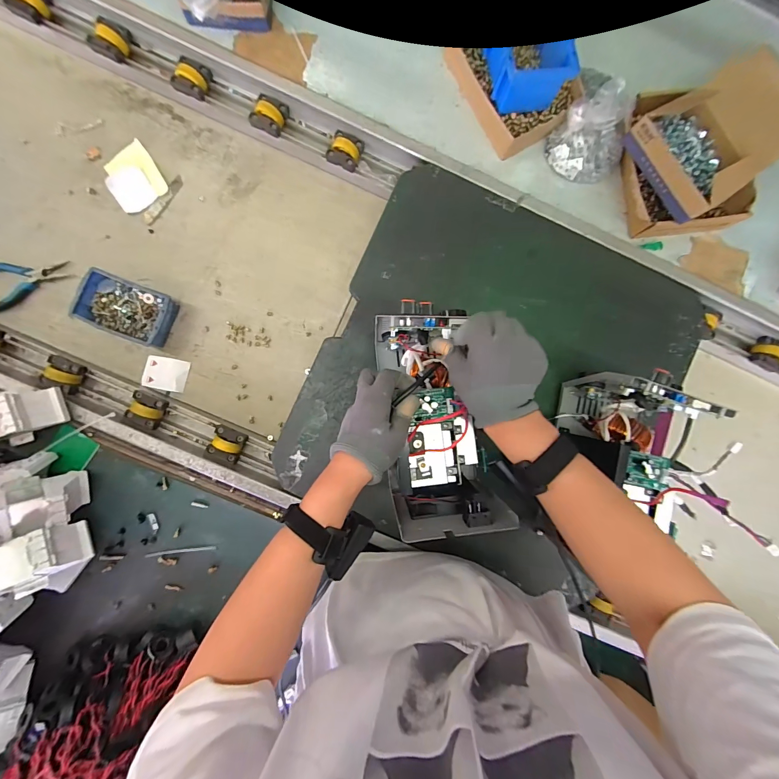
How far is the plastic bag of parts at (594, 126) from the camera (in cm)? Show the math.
Endpoints: (620, 78), (567, 180)
Physical span ≈ 18.1 cm
Span in pixels = √((620 − 567)² + (180 − 78)²) = 115 px
Focal length ≈ 350 px
Distance = focal length × physical span ÷ span in pixels = 350 × 18.1 ÷ 115 = 55.1 cm
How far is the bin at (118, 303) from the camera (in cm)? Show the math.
Endpoints: (78, 290), (172, 327)
Physical span ≈ 17.9 cm
Span in pixels = √((172 − 78)² + (327 − 290)²) = 101 px
Distance = focal length × physical span ÷ span in pixels = 350 × 17.9 ÷ 101 = 62.0 cm
